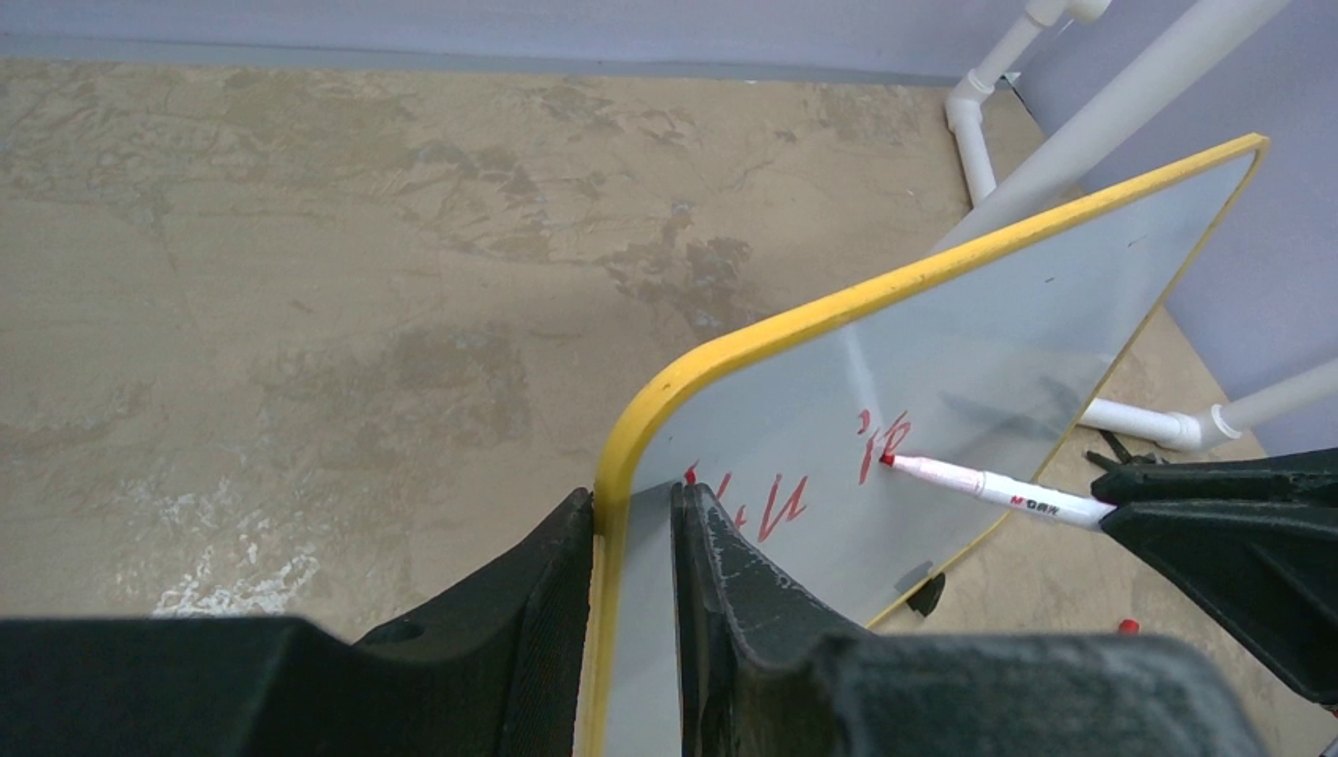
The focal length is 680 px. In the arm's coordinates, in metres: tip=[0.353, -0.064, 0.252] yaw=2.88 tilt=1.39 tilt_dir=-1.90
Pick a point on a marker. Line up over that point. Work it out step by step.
Marker: pixel (991, 488)
Going straight down, the gripper lands at: (643, 496)
Error right in the picture ≈ 0.129 m
Error up in the picture ≈ 0.029 m
Picture right, in the arm's axes = (cos(yaw), sin(yaw)) = (cos(2.88), sin(2.88)) = (-0.966, 0.259)
Picture up, in the arm's axes = (-sin(yaw), cos(yaw)) = (-0.259, -0.966)
Move = error right * picture right + error up * picture up = 0.129 * (-0.966, 0.259) + 0.029 * (-0.259, -0.966) = (-0.132, 0.005) m
Target = tip + move = (0.353, -0.064) + (-0.132, 0.005) = (0.221, -0.059) m
Distance to move = sqrt((-0.132)^2 + 0.005^2) = 0.132 m
Lined up before the move (within 0.02 m)? 0.132 >= 0.02, so no
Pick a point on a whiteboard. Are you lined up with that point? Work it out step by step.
Whiteboard: pixel (950, 361)
Going straight down, the gripper lands at: (643, 496)
Error right in the picture ≈ 0.101 m
Error up in the picture ≈ 0.060 m
Picture right, in the arm's axes = (cos(yaw), sin(yaw)) = (cos(2.88), sin(2.88)) = (-0.966, 0.259)
Picture up, in the arm's axes = (-sin(yaw), cos(yaw)) = (-0.259, -0.966)
Move = error right * picture right + error up * picture up = 0.101 * (-0.966, 0.259) + 0.060 * (-0.259, -0.966) = (-0.113, -0.032) m
Target = tip + move = (0.353, -0.064) + (-0.113, -0.032) = (0.240, -0.096) m
Distance to move = sqrt((-0.113)^2 + (-0.032)^2) = 0.117 m
Lined up (within 0.02 m)? 0.117 >= 0.02, so no
